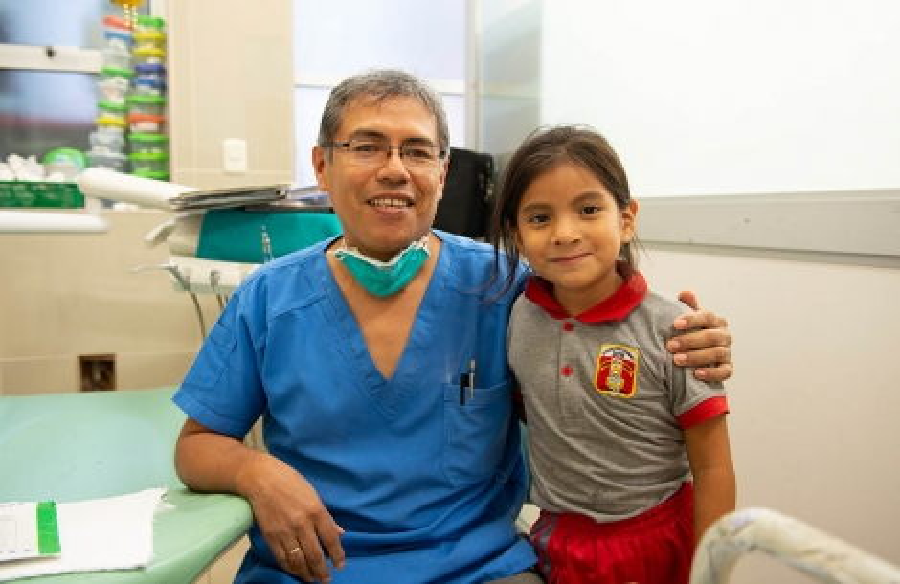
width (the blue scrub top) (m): 0.49
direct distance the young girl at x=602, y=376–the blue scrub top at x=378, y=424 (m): 0.27
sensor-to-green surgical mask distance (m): 1.09
